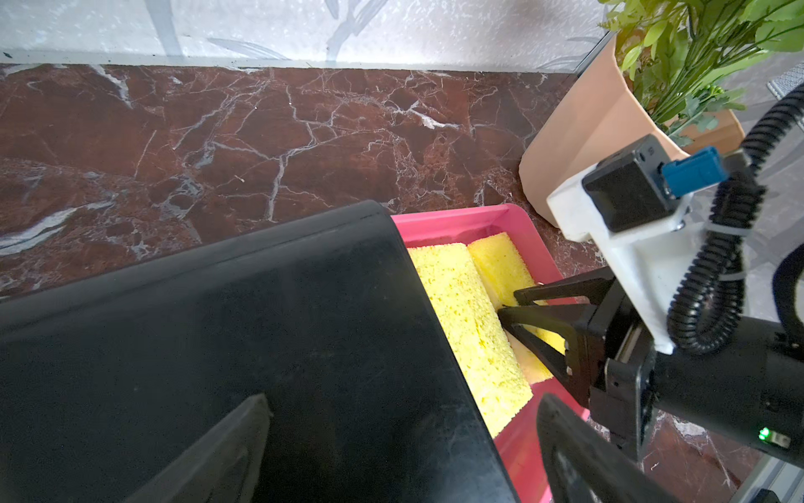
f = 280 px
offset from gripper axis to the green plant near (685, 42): right: 28.4 centimetres / up: 13.4 centimetres
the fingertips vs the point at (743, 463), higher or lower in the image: higher
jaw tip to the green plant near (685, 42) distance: 41.6 centimetres
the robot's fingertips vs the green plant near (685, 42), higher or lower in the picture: lower
